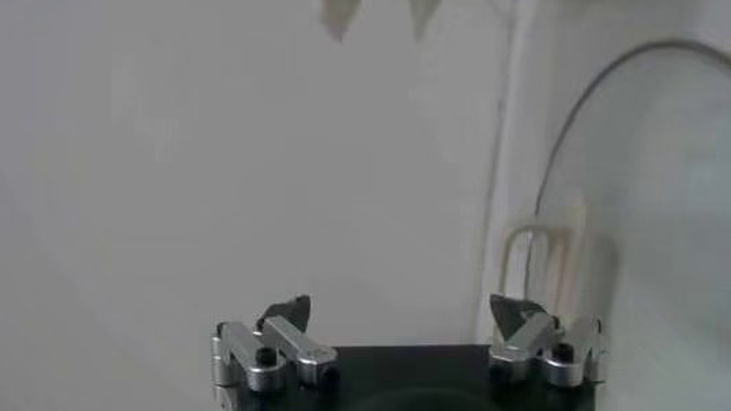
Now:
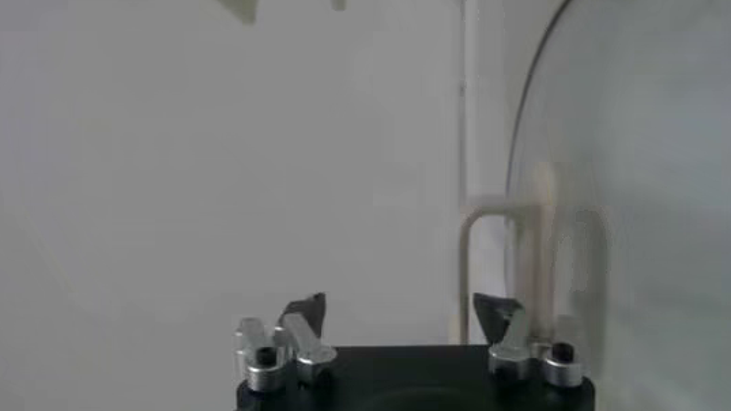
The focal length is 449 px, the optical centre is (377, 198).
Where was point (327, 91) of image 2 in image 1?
[379, 94]
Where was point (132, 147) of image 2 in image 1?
[198, 123]
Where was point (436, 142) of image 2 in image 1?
[472, 152]
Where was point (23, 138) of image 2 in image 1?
[103, 102]
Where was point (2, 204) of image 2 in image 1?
[76, 159]
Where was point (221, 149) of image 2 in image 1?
[277, 134]
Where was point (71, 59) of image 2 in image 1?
[153, 37]
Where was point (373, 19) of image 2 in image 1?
[430, 34]
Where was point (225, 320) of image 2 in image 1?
[261, 287]
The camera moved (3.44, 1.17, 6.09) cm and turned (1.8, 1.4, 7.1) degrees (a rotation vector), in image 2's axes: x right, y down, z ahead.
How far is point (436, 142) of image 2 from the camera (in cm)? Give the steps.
Same point in image 1: (472, 152)
Lens distortion: small
Without the rotation = (472, 152) rotated by (-1.8, -1.4, -7.1) degrees = (455, 156)
Parallax in x = 455 − 436 = 19 px
Pixels from centre = 455 − 377 = 78 px
Depth = (focal length × move right − pixels from centre × move ahead) / parallax = (449 × 3.44 − 78 × 6.09) / 19 = (1544.56 − 475.02) / 19 = 1069.54 / 19 = 56.3 cm
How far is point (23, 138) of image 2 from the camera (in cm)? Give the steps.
Same point in image 1: (103, 102)
Lens distortion: small
Without the rotation = (103, 102) rotated by (-1.8, -1.4, -7.1) degrees = (80, 151)
Parallax in x = 80 − 23 = 57 px
Pixels from centre = 80 − 377 = -297 px
Depth = (focal length × move right − pixels from centre × move ahead) / parallax = (449 × 3.44 − (-297) × 6.09) / 57 = (1544.56 − (-1808.73)) / 57 = 3353.29 / 57 = 58.8 cm
